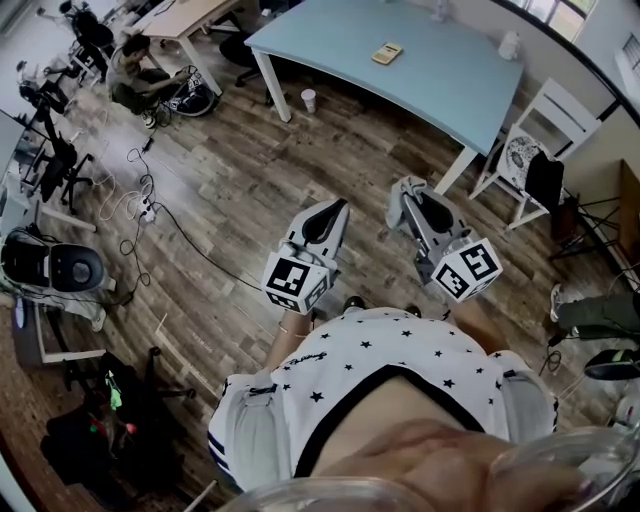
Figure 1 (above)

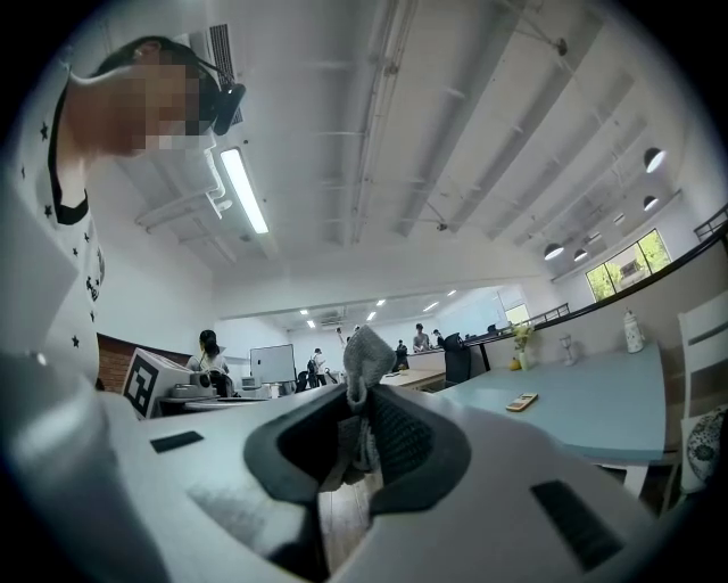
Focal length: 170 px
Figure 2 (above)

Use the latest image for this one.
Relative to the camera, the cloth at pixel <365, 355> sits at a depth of 0.10 m.
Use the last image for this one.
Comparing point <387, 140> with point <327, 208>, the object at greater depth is point <327, 208>.
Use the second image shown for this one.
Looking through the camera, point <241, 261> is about 2.93 m away.
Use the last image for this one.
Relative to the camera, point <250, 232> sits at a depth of 2.02 m.
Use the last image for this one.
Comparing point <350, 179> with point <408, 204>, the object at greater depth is point <408, 204>.
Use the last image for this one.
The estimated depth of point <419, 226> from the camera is 3.43 m.
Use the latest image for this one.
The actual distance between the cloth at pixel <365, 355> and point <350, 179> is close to 2.56 m.
